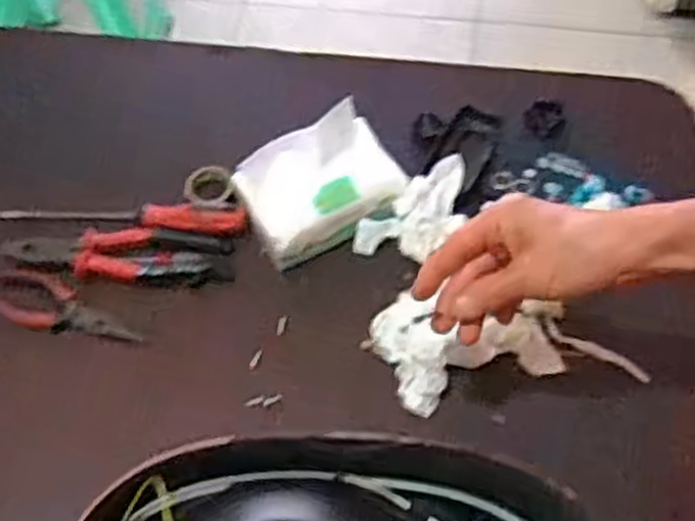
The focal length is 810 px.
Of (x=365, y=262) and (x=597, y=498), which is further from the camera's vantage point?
(x=365, y=262)

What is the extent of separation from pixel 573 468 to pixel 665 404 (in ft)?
0.32

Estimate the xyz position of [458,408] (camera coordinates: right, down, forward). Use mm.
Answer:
(92, 122, 679)

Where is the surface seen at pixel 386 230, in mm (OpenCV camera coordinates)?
(37, -28, 757)

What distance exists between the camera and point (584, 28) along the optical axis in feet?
6.18

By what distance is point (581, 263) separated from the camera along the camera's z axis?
0.50m

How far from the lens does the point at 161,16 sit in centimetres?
201.9

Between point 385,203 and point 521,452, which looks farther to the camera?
point 385,203

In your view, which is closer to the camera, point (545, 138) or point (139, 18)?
point (545, 138)

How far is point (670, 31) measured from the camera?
184.0 centimetres

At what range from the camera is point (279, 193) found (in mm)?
729

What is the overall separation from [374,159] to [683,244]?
331 mm

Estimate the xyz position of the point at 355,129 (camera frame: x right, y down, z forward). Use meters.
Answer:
(0.007, -0.124, 0.764)

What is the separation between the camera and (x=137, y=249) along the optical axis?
0.76 m

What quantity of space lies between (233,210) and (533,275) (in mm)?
342

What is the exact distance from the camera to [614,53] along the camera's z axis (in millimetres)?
1857

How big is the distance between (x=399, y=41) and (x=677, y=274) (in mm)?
1571

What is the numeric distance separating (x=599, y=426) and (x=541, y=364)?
0.07m

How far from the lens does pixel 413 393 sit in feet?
2.23

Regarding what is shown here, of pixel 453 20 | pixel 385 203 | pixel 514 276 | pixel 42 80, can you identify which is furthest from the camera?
pixel 453 20

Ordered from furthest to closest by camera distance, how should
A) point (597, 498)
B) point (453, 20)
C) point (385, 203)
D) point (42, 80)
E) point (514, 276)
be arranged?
point (453, 20) → point (42, 80) → point (385, 203) → point (597, 498) → point (514, 276)

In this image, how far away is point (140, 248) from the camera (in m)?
0.76

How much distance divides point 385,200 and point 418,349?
0.14 m
